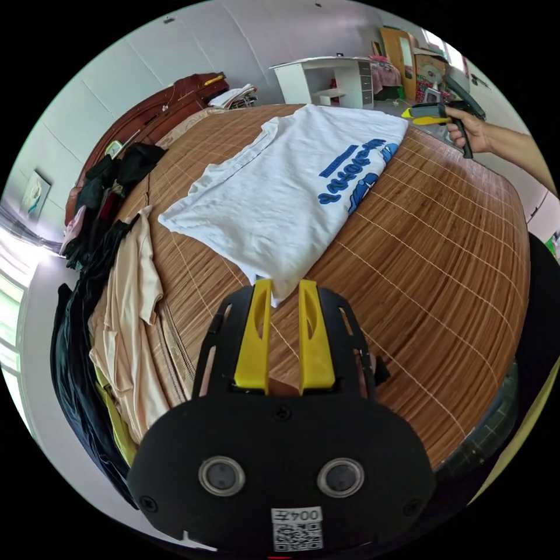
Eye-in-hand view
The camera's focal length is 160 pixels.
Pixel (203, 166) sits 427 mm from the camera.
When pixel (376, 198) and pixel (157, 296) are compared by camera distance, the farther is pixel (157, 296).
In terms of distance to the camera, between pixel (207, 293) and pixel (369, 296) the larger belongs to pixel (207, 293).
In the real scene, pixel (203, 166) and pixel (157, 296) are separated by 451 mm, point to point.
Seen from the camera, pixel (330, 285) lies at a depth of 187 mm.
